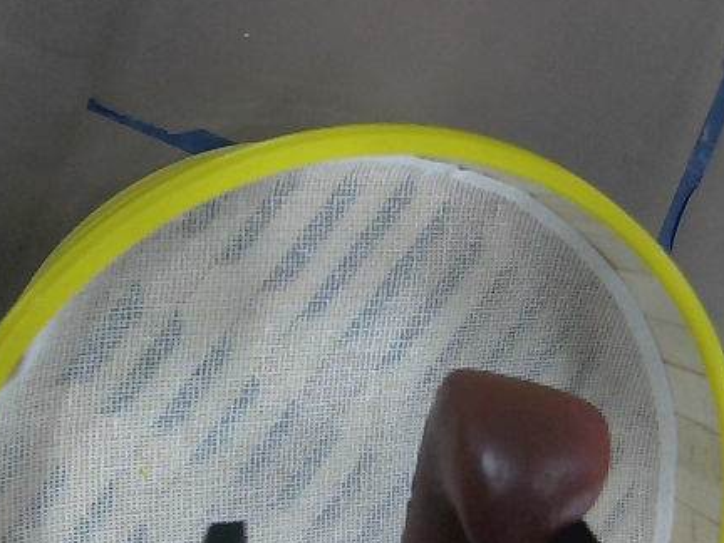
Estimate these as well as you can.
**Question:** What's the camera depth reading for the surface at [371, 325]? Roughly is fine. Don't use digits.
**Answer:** nine inches

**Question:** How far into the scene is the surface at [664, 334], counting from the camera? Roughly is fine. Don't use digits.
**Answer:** nine inches

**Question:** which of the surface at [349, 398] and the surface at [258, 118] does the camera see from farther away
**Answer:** the surface at [258, 118]

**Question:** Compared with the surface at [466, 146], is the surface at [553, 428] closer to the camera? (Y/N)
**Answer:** Y

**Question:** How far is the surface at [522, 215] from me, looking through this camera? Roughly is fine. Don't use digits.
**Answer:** nine inches

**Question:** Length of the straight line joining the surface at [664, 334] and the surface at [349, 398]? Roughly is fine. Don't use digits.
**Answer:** four inches

